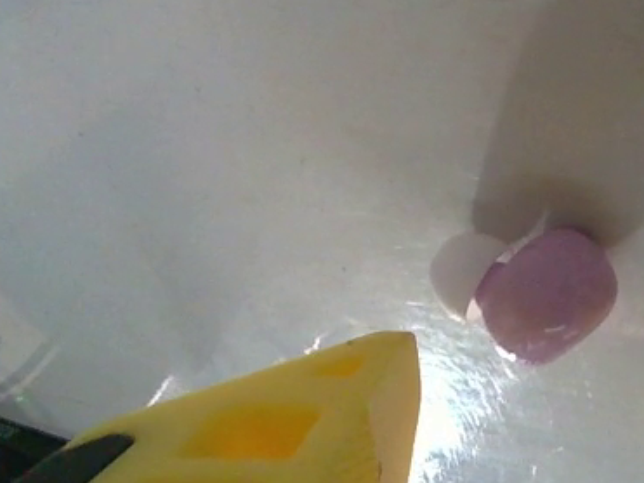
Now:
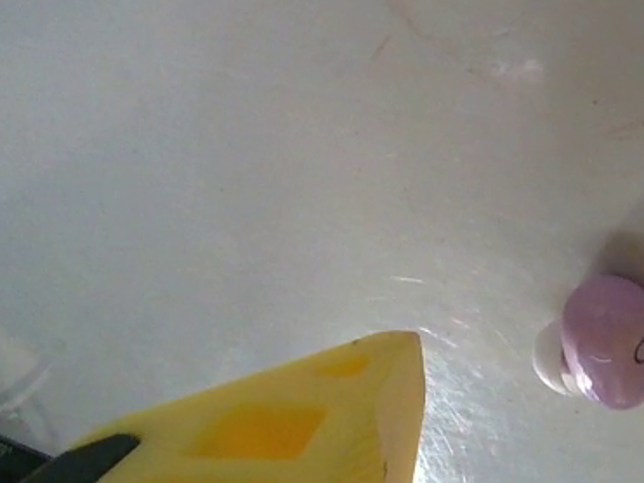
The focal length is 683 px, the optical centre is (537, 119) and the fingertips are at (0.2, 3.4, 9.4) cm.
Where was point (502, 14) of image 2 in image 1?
out of view
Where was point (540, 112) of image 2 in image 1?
out of view
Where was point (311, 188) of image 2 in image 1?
[163, 119]
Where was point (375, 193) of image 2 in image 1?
[224, 115]
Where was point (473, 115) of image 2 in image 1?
[284, 1]
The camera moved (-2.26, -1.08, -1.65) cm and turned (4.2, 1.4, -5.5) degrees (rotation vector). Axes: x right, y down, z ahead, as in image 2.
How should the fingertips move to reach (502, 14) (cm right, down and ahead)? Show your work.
Match in image 1: out of view, so can't triangulate
Depth ≈ 8.9 cm
Right of the camera = (x - centre x) * depth / focal length = (502 - 537) * 8.9 / 683 = -0.5 cm
Down from the camera = (y - centre y) * depth / focal length = (14 - 119) * 8.9 / 683 = -1.4 cm
From the fingertips = (right, down, depth) - fingertips = (-0.5, -1.4, 8.9) - (0.2, 3.4, 9.4) = (-0.7, -4.8, -0.5) cm
Between the fingers? no
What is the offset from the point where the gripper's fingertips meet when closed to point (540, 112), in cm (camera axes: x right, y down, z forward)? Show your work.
Match in image 1: out of view, so can't triangulate
Depth ≈ 9.5 cm
Right of the camera = (x - centre x) * depth / focal length = (540 - 537) * 9.5 / 683 = 0.0 cm
Down from the camera = (y - centre y) * depth / focal length = (112 - 119) * 9.5 / 683 = -0.1 cm
From the fingertips = (right, down, depth) - fingertips = (0.0, -0.1, 9.5) - (0.2, 3.4, 9.4) = (-0.2, -3.5, 0.1) cm
Between the fingers? no
